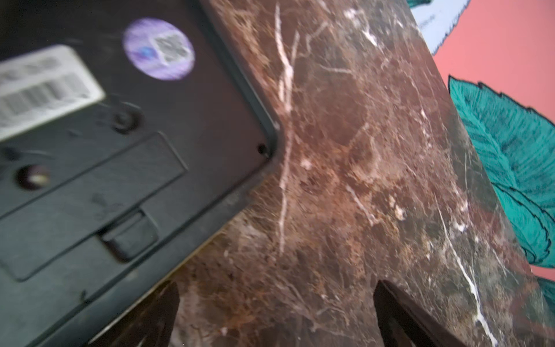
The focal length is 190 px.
I need to point straight at the battery cover at pixel (90, 204). How much left/right, how much up/down? Tell me briefly. Approximately 6.5 cm left and 5.0 cm up.
